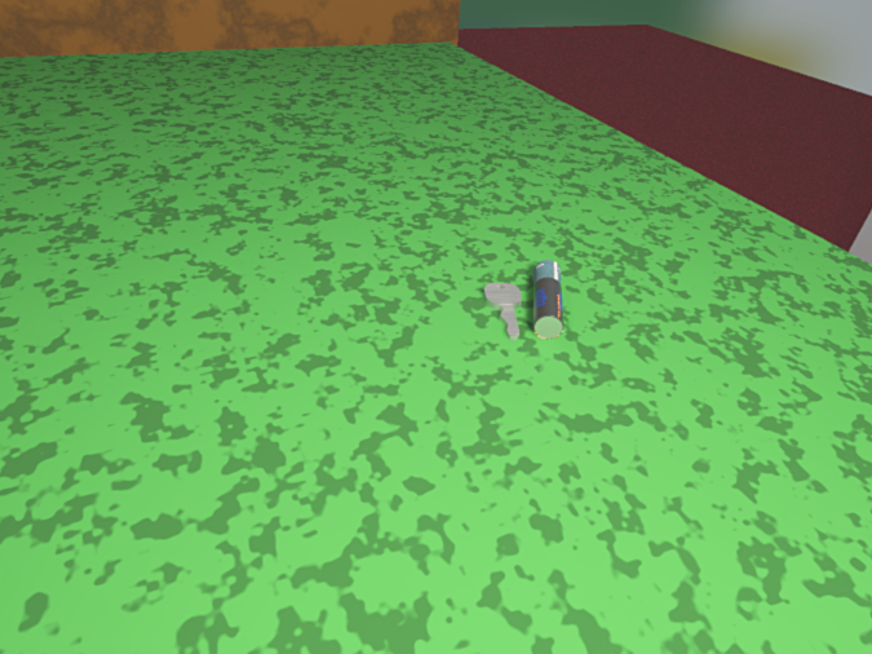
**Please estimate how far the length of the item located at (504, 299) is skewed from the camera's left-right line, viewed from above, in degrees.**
87

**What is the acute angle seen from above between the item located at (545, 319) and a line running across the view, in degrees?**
82

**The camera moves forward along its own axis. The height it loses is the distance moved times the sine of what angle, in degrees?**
38

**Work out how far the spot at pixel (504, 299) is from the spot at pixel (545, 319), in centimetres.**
3

